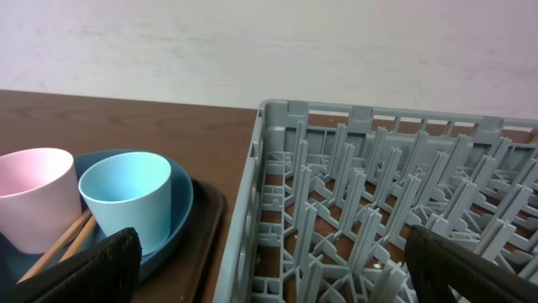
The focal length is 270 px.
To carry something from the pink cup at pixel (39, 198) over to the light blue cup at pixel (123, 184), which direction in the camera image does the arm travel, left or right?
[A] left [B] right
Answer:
[B]
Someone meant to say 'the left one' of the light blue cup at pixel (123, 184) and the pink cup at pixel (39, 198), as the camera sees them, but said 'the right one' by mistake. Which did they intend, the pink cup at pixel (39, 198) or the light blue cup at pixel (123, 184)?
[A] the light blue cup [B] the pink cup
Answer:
[B]
